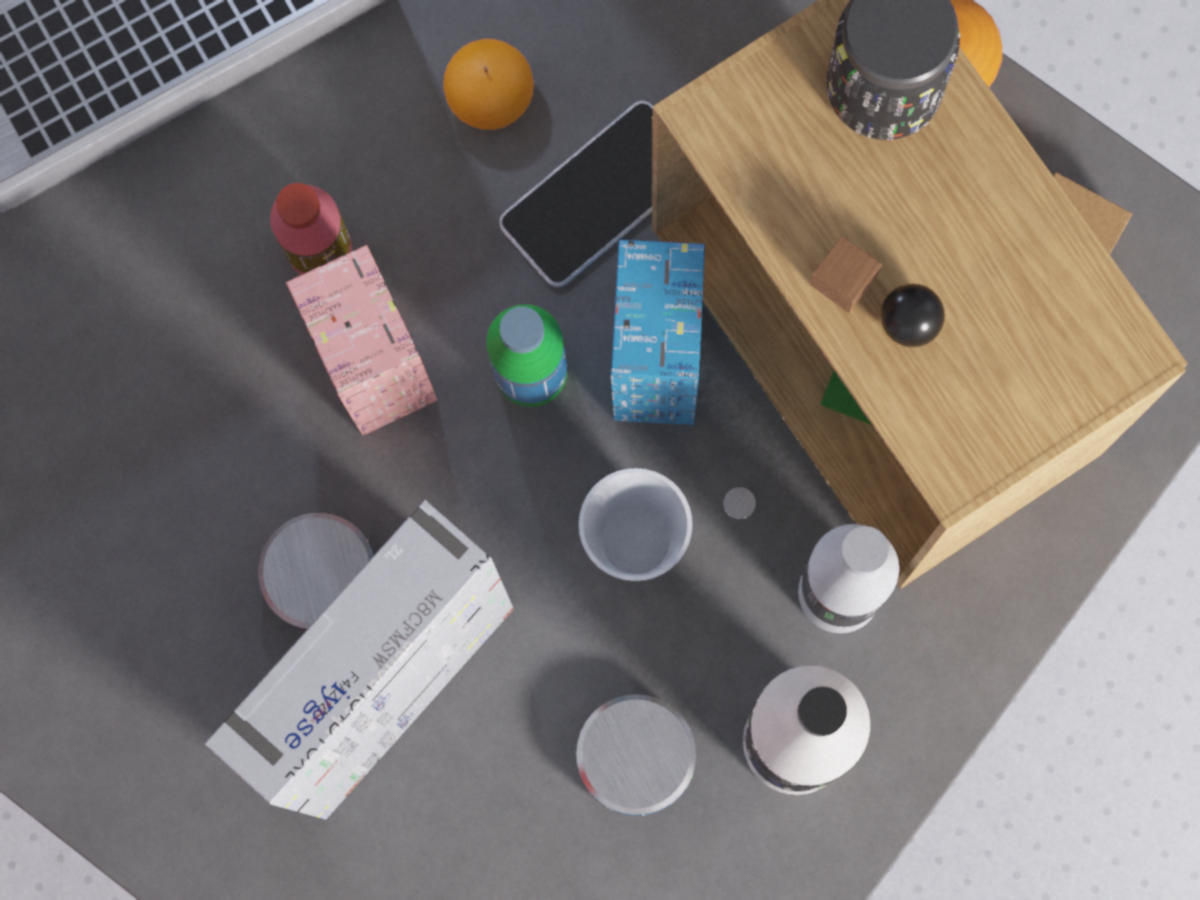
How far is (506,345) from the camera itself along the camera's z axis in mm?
1815

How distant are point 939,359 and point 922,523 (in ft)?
1.00

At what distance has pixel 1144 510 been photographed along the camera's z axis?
1927 millimetres

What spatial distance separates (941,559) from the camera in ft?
6.24

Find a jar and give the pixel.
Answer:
(892,64)

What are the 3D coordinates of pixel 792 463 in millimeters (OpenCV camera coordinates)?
(142, 10, 1938)

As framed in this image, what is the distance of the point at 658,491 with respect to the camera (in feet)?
6.16

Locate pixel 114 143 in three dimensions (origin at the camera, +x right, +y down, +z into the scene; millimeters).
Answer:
(-350, -221, 1894)

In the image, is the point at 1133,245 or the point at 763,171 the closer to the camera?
the point at 763,171

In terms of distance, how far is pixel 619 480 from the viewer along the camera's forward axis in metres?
1.86

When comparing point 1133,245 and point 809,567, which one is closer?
point 809,567

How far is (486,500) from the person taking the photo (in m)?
1.94

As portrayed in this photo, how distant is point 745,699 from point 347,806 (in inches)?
11.74

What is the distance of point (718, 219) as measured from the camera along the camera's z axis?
196.5 cm

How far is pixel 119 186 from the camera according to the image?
1983 millimetres

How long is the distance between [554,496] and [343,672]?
1.135ft

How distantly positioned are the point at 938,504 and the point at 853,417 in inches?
12.51
